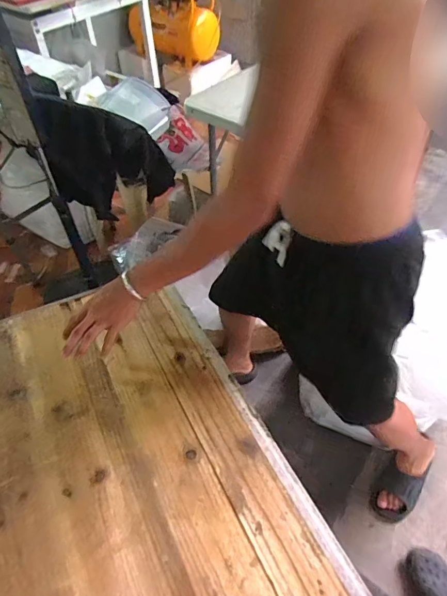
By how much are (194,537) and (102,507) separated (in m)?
0.136

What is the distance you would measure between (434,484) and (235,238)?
97.4cm

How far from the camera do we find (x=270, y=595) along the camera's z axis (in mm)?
497

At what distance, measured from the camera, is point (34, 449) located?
620mm

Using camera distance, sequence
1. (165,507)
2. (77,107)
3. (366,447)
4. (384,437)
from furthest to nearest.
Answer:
(366,447) → (77,107) → (384,437) → (165,507)

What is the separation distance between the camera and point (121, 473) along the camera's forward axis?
600mm

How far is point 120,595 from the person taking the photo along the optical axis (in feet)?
1.628

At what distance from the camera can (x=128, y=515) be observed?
56.1 centimetres

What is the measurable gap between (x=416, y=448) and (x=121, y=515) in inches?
35.94

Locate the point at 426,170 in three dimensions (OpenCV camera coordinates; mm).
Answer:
(1145, -720, 2276)

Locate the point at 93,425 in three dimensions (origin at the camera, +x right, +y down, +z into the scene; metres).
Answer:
(-0.208, 0.204, 0.648)

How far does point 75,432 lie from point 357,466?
3.163 ft

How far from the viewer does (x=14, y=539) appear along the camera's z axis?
1.776 feet

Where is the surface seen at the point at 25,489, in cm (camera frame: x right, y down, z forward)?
(-28.7, 27.6, 58.4)

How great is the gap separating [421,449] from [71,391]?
0.977 m

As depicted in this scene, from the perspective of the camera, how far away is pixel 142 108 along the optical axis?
4.585 feet

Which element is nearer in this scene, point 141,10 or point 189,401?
point 189,401

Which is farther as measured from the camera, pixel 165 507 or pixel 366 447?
pixel 366 447

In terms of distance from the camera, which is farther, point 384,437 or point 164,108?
point 164,108

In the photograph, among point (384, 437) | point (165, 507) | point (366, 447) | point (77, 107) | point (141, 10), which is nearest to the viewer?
point (165, 507)

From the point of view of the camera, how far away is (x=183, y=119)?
1552 mm

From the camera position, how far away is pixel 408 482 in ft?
4.087

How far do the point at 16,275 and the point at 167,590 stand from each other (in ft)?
5.368
